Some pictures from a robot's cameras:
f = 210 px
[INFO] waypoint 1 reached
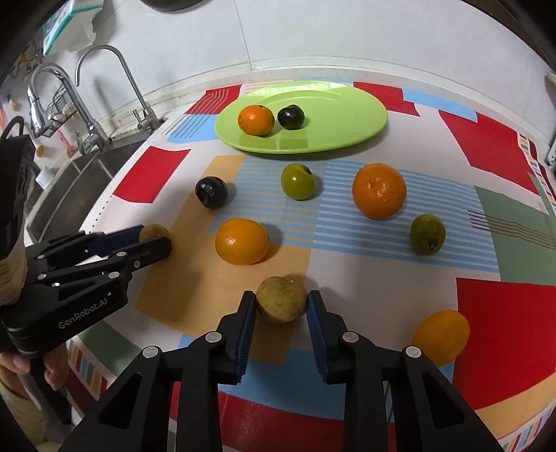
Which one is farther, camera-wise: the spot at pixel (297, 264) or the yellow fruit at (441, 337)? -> spot at pixel (297, 264)
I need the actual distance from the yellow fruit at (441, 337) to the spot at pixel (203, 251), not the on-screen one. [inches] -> 6.6
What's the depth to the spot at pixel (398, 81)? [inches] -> 9.7
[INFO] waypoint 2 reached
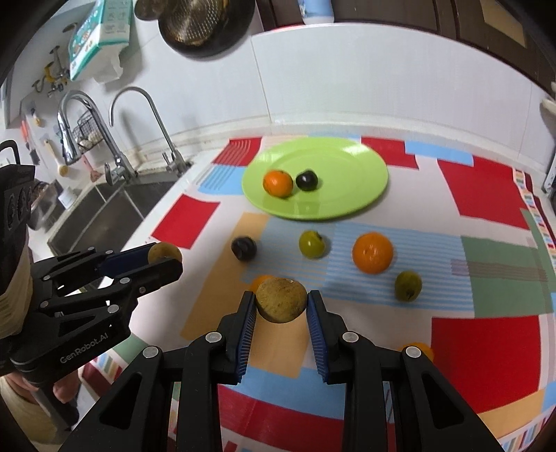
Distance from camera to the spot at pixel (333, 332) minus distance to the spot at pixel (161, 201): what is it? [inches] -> -11.7
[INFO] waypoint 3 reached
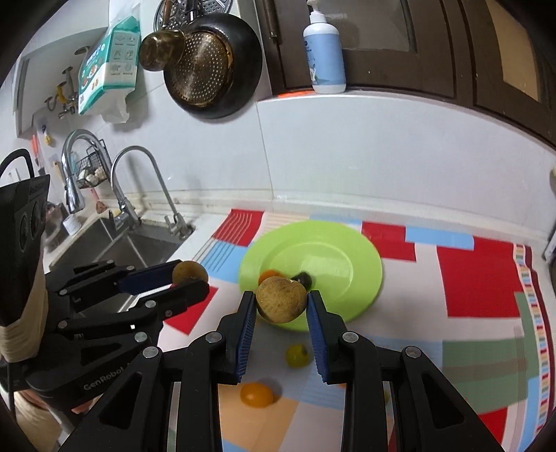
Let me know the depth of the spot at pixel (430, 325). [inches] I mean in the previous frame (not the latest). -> 5.8
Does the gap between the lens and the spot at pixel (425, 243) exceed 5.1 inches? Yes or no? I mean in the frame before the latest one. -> Yes
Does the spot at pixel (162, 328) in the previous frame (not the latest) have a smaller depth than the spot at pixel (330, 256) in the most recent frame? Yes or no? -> Yes
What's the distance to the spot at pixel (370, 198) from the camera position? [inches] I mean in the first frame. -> 5.2
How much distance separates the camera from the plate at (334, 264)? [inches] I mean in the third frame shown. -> 12.9
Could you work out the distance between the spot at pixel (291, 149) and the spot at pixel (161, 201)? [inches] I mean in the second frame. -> 10.7
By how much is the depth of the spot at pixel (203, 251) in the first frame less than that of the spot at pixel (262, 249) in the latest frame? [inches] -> 8.2
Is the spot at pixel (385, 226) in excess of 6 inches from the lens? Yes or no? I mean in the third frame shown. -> Yes
